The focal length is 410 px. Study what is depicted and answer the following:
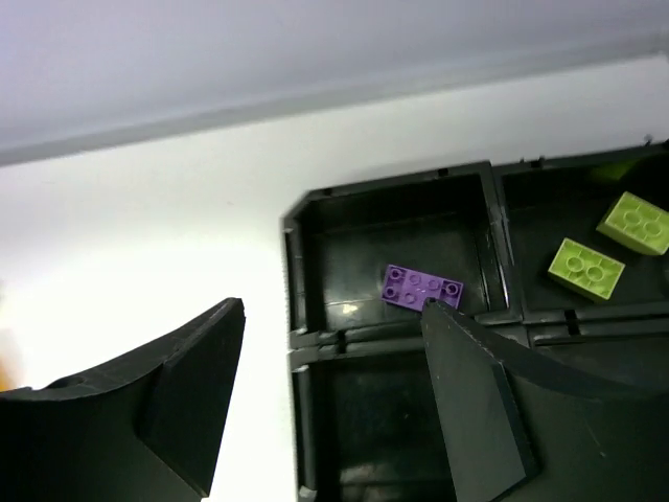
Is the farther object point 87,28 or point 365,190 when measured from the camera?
point 87,28

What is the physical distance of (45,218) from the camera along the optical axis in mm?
463

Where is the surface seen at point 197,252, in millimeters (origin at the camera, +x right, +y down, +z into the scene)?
(-136, 3, 417)

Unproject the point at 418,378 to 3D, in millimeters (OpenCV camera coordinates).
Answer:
(73, 108, 344)

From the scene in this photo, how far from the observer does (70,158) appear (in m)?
0.480

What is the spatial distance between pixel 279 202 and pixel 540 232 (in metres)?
0.245

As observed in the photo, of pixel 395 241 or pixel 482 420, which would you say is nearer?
pixel 482 420

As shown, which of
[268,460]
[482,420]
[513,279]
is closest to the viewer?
[482,420]

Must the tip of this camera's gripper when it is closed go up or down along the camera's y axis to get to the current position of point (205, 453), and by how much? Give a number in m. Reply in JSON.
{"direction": "down", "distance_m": 0.033}

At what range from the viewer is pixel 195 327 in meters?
0.112

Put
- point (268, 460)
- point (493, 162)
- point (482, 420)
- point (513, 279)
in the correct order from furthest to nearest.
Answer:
point (493, 162) → point (268, 460) → point (513, 279) → point (482, 420)

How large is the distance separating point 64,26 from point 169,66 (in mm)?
92

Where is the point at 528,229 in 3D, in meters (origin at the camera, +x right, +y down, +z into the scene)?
(0.175, -0.017, 0.363)

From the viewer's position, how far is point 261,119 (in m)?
0.447

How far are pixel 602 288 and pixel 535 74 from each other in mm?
222

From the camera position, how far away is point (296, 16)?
1.202 feet

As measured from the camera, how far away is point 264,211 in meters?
0.416

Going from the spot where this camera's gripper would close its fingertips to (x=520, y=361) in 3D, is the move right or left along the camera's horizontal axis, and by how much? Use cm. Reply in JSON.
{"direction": "right", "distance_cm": 3.9}

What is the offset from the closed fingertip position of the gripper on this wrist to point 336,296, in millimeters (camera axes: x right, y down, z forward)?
(5, 22, 229)

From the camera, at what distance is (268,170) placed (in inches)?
16.84

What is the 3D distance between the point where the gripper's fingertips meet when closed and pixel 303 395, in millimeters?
195

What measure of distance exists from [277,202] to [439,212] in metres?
0.159

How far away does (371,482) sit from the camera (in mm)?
330

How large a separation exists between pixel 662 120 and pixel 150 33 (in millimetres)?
474

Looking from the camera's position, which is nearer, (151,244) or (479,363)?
(479,363)

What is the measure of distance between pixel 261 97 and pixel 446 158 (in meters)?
0.216

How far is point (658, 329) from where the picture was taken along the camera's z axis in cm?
26.0
